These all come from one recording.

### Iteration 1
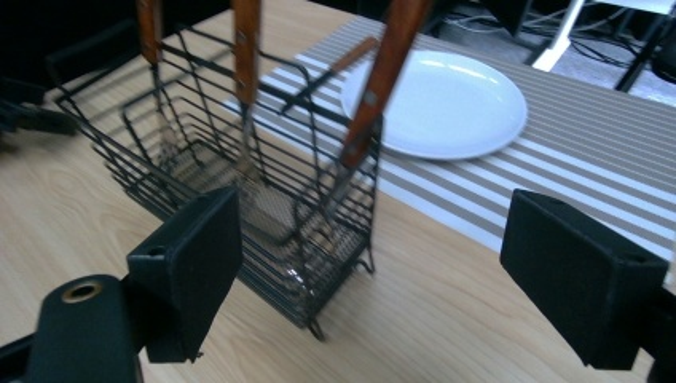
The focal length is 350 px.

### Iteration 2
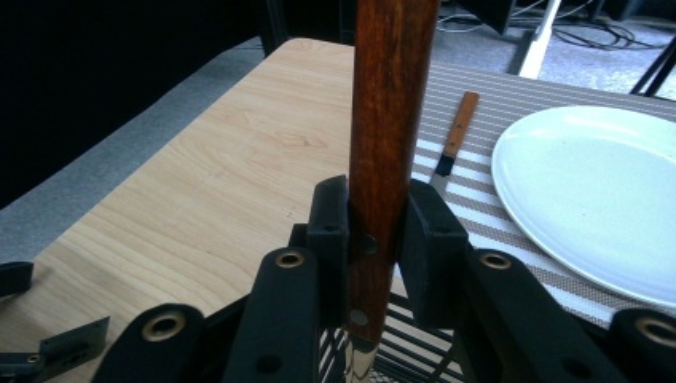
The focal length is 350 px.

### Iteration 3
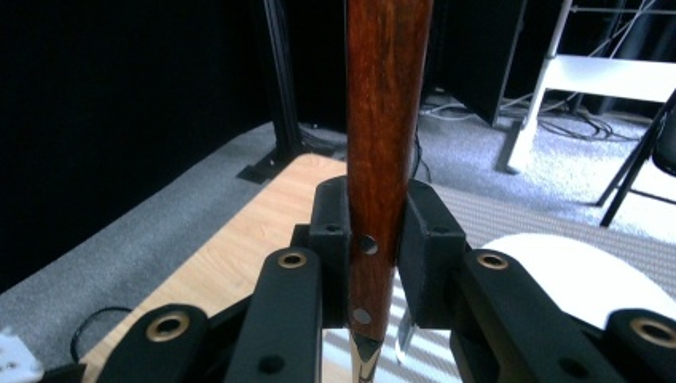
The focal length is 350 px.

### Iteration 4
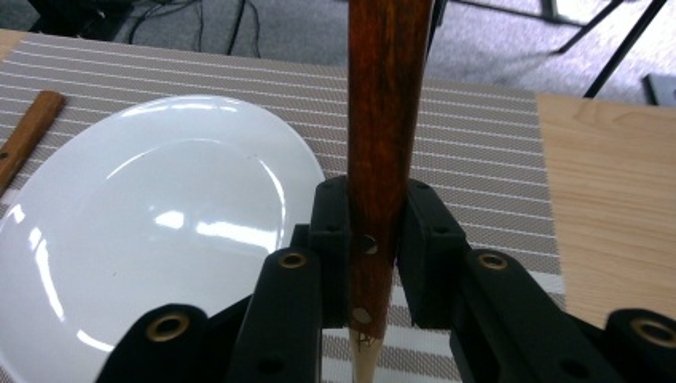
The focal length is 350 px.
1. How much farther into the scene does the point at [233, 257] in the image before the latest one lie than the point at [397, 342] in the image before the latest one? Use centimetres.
About 10.1 centimetres.
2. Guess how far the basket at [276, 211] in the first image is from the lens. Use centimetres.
About 30.7 centimetres.
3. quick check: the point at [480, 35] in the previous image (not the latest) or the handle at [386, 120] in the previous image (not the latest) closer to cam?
The handle at [386, 120] in the previous image (not the latest).
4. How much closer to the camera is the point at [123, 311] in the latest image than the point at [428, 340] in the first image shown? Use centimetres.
3.7 centimetres.
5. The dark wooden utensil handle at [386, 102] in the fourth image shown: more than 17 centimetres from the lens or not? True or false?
False.
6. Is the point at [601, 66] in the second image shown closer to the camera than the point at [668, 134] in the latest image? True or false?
False.
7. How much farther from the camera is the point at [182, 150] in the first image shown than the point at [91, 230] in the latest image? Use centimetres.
12.2 centimetres.
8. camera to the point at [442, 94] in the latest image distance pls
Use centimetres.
About 27.6 centimetres.
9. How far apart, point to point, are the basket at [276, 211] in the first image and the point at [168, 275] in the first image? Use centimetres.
About 24.7 centimetres.
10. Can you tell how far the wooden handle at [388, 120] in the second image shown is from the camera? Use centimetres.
About 7.5 centimetres.
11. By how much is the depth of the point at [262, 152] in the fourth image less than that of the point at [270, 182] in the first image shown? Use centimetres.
8.4 centimetres.
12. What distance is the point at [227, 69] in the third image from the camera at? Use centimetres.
About 136.3 centimetres.
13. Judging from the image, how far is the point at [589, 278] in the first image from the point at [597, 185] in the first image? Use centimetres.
About 31.8 centimetres.
